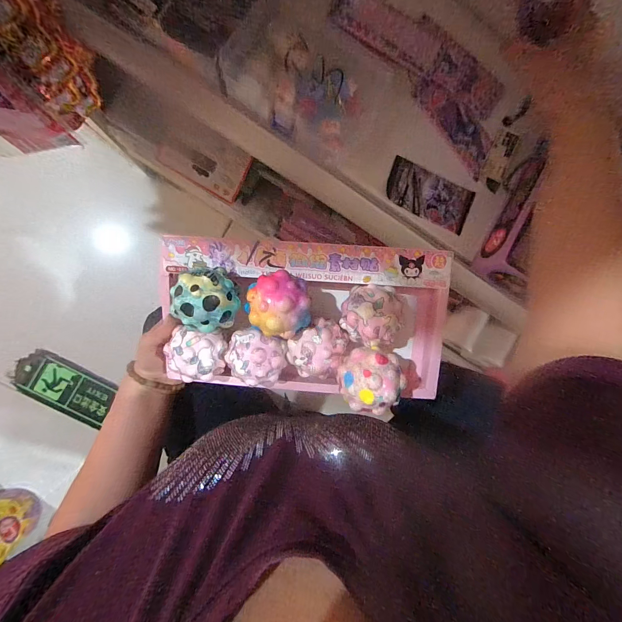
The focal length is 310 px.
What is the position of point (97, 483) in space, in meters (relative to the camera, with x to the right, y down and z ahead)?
(-0.236, 0.191, 0.348)

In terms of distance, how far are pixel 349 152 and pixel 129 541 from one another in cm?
43.2

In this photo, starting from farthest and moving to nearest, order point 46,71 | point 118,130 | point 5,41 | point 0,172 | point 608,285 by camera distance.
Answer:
1. point 0,172
2. point 118,130
3. point 46,71
4. point 5,41
5. point 608,285

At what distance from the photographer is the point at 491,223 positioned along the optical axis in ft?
1.44

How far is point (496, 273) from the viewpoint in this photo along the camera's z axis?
1.338 feet

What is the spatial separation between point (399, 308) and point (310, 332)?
0.09 meters

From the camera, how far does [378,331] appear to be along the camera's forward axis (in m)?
0.31

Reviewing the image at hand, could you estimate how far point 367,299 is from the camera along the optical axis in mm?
316

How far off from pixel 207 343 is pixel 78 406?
79.4cm

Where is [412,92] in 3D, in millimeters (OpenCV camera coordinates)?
(132, -285, 410)

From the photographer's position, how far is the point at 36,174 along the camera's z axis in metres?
0.85

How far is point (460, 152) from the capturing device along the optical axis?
1.400ft

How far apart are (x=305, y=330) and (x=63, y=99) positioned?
0.50 m

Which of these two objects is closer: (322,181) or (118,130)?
(322,181)

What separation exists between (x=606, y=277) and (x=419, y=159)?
0.831 ft

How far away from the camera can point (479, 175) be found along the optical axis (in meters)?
0.43

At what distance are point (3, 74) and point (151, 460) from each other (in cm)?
46.4

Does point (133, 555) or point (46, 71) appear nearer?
point (133, 555)

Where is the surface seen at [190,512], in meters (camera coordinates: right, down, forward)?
(-0.089, 0.149, 0.232)

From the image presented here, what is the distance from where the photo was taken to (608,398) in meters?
0.22

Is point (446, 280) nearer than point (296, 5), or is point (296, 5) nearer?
point (446, 280)

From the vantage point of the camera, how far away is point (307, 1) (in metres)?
0.38

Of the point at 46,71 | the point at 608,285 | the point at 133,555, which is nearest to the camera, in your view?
the point at 133,555
